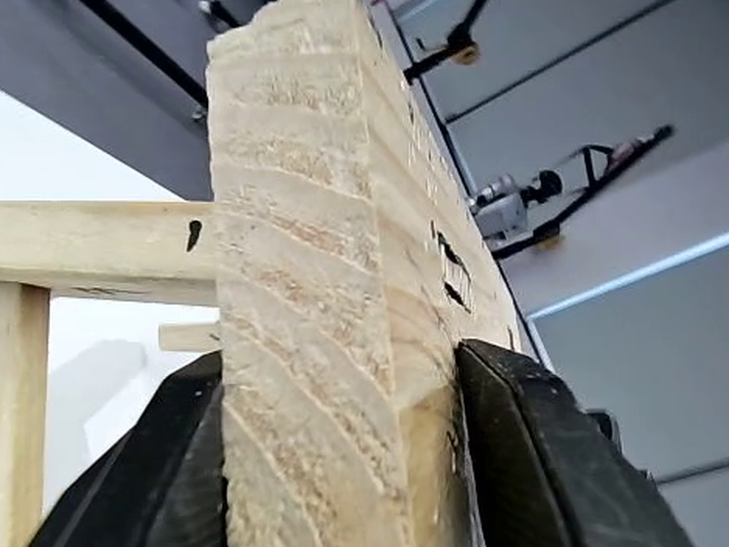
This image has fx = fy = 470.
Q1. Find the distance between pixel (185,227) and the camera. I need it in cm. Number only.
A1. 11.3

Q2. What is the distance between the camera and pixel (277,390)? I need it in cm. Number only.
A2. 6.6

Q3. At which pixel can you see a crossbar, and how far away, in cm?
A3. (36,244), 12.0 centimeters

